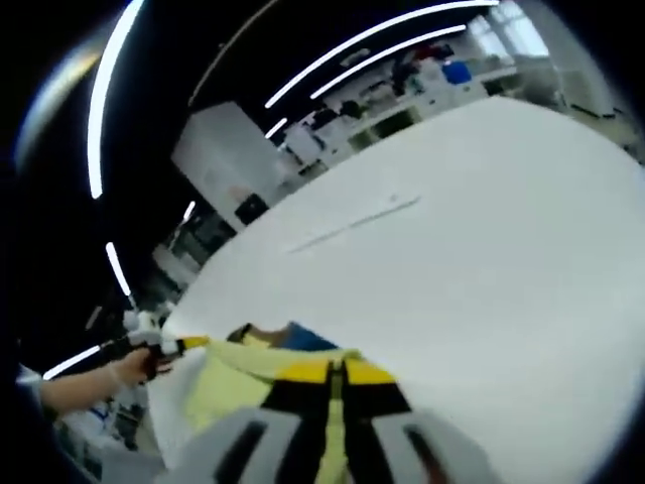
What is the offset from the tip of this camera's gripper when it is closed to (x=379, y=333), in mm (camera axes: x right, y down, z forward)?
(32, 11, 54)

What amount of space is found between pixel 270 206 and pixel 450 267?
9.101 ft

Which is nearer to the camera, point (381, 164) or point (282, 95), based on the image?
point (381, 164)

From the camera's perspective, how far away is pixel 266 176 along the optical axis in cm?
272.7

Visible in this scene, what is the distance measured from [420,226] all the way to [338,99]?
6370 millimetres

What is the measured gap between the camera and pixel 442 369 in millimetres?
121

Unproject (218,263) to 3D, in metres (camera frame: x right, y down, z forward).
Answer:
(-0.694, 0.019, 1.162)

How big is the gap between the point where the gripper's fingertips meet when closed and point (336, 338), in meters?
0.086

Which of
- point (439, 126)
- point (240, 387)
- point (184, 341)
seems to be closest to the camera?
point (240, 387)

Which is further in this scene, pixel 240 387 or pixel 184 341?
pixel 184 341

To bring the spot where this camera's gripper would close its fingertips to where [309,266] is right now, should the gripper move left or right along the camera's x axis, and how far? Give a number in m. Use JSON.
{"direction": "left", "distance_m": 0.049}

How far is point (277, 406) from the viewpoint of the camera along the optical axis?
6.7cm

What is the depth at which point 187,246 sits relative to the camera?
455.5cm

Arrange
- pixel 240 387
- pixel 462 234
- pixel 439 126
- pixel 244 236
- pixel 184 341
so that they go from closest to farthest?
pixel 462 234
pixel 240 387
pixel 184 341
pixel 439 126
pixel 244 236

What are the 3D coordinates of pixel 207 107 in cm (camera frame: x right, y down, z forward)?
(-183.5, -225.4, 208.9)

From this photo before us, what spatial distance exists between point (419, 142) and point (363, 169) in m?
0.195

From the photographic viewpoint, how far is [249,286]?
19.07 inches

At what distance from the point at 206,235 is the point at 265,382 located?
538.2 cm

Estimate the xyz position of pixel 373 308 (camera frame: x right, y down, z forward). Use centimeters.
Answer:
(4.2, 4.8, 20.8)

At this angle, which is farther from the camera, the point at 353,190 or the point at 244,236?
the point at 244,236

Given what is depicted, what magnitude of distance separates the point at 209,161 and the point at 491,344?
126.90 inches

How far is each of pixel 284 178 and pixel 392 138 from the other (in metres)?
2.039

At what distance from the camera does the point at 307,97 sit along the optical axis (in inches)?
170.87

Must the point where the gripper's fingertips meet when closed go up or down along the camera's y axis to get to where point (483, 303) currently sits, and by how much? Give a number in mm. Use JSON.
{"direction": "up", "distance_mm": 22}

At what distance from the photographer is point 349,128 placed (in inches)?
82.79

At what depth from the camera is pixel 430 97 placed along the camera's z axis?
1381 millimetres

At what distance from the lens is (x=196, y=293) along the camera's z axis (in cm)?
100.9
